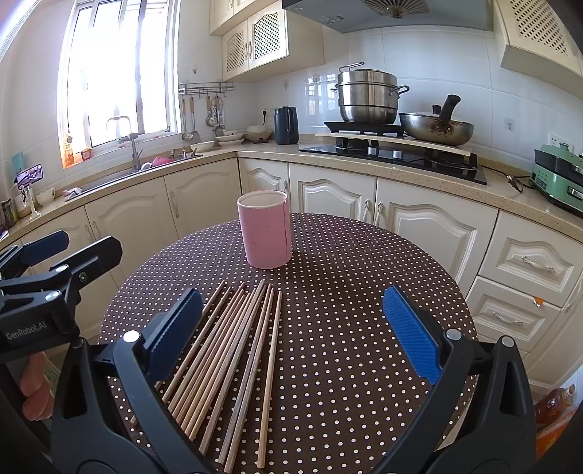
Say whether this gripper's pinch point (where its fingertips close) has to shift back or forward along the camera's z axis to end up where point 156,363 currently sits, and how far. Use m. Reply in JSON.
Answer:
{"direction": "back", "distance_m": 0.067}

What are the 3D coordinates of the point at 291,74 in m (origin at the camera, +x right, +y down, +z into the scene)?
(-0.017, -1.115, 1.417)

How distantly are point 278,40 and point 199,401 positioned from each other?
1.511m

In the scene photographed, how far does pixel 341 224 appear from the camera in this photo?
0.502 meters

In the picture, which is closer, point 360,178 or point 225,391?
point 225,391

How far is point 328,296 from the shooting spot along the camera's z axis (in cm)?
30.5

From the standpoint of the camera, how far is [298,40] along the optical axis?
0.997 metres

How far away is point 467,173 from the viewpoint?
0.595 metres

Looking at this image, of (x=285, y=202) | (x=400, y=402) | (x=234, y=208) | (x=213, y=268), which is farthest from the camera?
(x=234, y=208)

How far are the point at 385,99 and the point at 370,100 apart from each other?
0.068 meters

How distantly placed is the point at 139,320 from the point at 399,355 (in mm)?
351

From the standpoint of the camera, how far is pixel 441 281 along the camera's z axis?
0.301 meters

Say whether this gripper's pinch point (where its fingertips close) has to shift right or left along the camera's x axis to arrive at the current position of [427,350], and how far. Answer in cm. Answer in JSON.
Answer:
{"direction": "right", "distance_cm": 5.0}

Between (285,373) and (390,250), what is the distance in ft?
0.965

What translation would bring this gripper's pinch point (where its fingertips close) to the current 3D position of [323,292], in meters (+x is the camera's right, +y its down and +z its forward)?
(0.041, 0.061, 0.184)

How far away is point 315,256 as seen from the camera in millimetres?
395

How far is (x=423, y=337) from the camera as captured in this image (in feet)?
0.230

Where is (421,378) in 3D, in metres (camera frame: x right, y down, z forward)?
(0.135, 0.163, 0.168)

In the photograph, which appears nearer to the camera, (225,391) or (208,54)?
(225,391)

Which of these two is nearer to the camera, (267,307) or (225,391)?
(225,391)

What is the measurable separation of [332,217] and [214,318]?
0.365m

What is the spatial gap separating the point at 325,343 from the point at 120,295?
1.134ft

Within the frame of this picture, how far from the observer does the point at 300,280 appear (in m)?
0.341

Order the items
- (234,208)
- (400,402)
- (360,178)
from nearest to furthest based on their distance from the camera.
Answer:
(400,402) < (360,178) < (234,208)

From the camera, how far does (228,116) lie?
5.340 feet

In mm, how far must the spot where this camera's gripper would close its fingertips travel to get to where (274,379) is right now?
141

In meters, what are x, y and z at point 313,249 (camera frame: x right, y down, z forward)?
(0.038, 0.047, 0.417)
